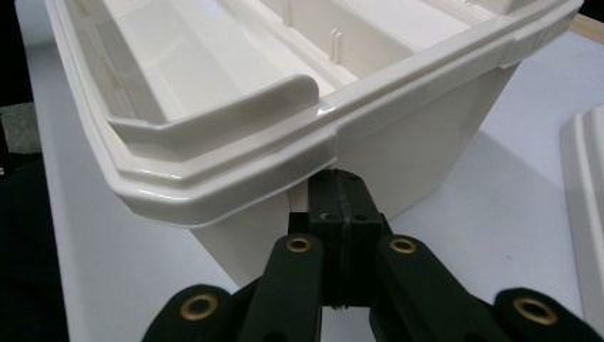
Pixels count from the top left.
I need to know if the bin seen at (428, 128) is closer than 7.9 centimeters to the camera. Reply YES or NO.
NO.
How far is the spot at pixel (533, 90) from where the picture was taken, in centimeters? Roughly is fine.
~27 centimeters.
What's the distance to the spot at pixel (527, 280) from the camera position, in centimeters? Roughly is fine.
~18 centimeters.
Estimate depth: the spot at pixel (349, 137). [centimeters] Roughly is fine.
~9 centimeters.
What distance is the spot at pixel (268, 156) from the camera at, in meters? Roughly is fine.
~0.08 meters.
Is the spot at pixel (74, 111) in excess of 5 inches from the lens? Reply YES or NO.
YES.
